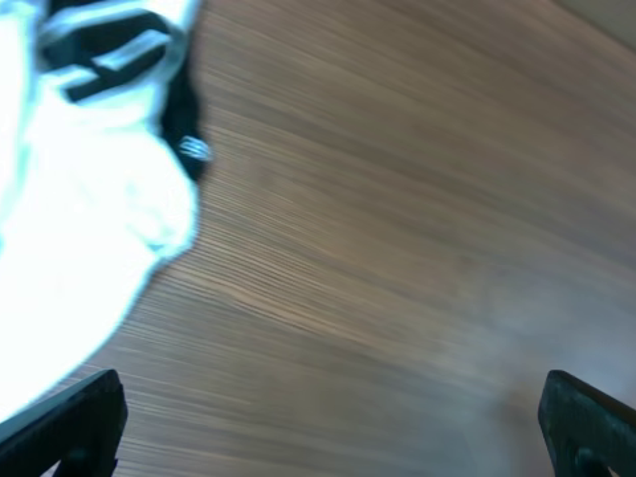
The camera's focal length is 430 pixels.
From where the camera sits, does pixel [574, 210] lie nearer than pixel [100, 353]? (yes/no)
no
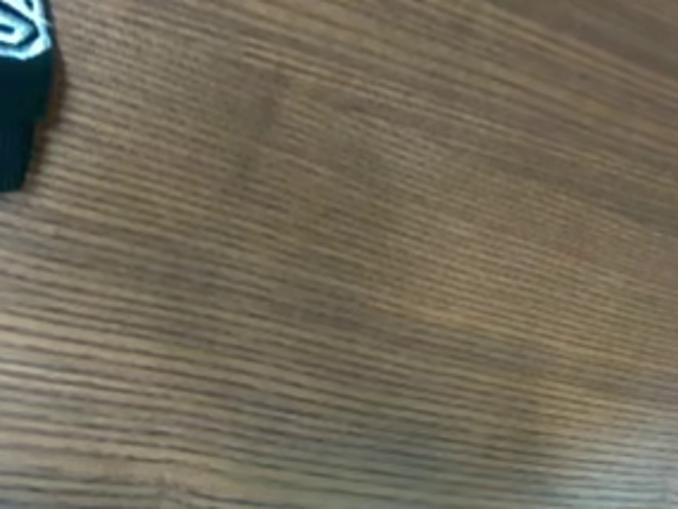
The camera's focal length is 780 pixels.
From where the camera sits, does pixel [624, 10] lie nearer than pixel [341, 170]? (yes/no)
no
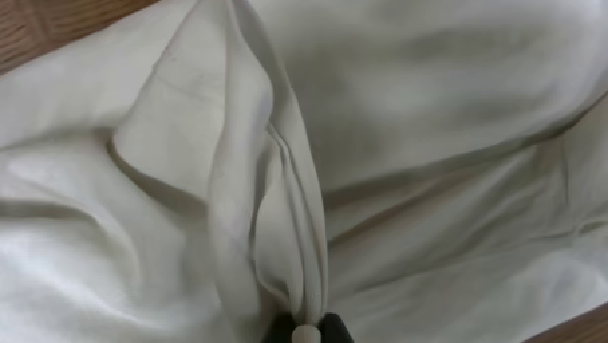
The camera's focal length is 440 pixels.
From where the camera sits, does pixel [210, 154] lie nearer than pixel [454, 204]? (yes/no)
yes
